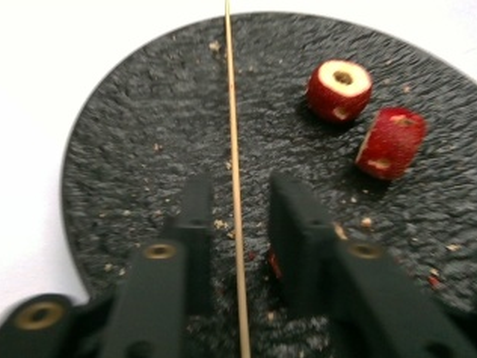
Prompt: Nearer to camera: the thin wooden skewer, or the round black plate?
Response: The thin wooden skewer.

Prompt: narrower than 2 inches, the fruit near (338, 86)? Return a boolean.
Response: True

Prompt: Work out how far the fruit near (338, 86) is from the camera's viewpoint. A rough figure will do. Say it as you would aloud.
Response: Six inches.

